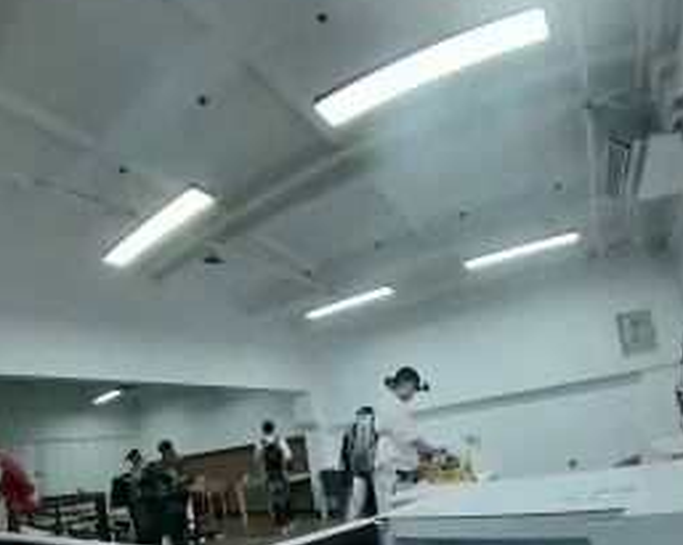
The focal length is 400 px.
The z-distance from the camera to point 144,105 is 3099 mm.
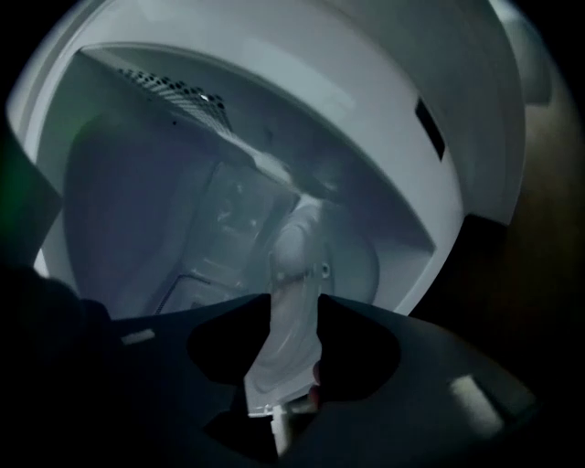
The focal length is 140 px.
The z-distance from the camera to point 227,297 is 281 mm.
